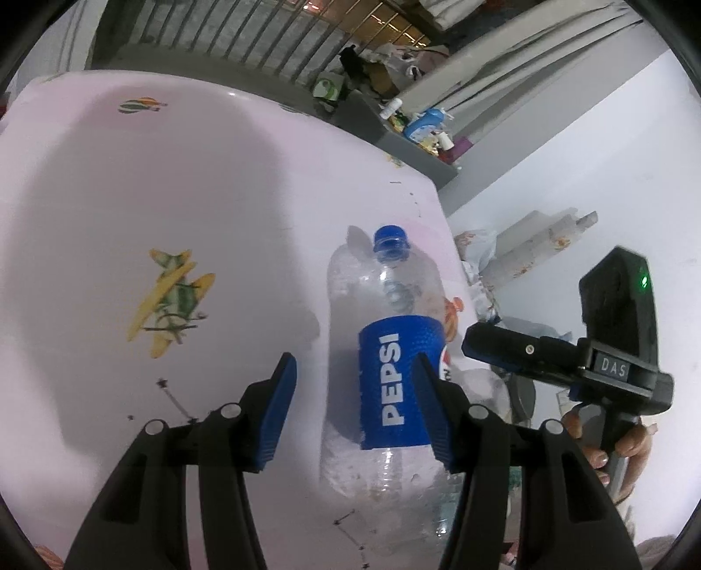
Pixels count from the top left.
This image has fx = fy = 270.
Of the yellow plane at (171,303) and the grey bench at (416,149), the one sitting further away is the grey bench.
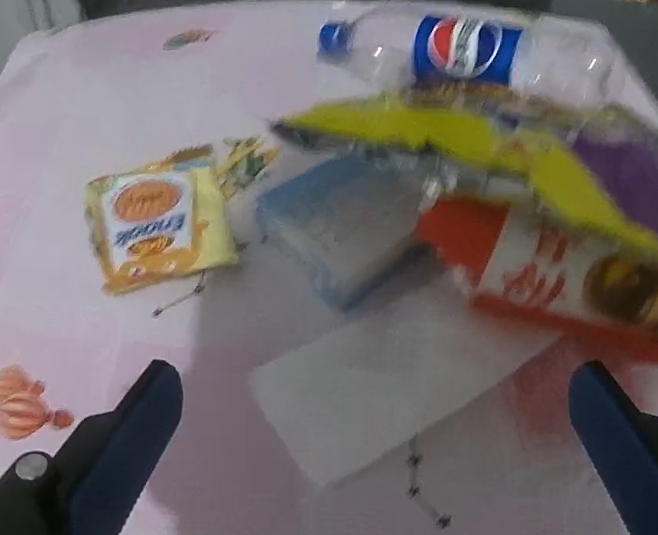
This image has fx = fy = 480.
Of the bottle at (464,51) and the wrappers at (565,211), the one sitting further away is the bottle.
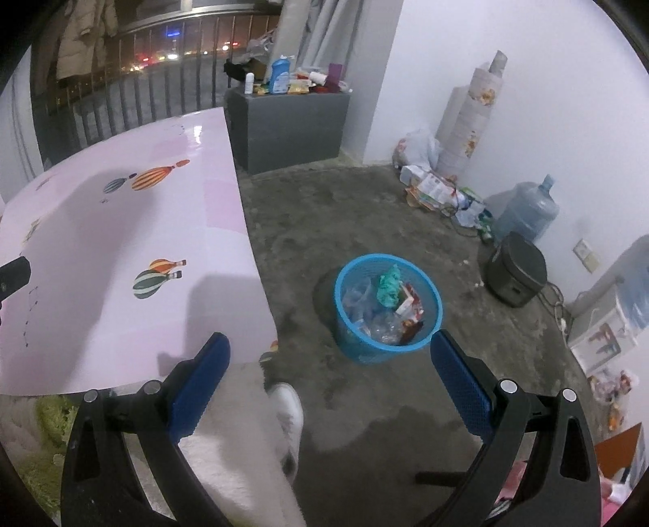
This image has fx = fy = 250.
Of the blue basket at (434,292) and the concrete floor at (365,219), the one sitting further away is the concrete floor.
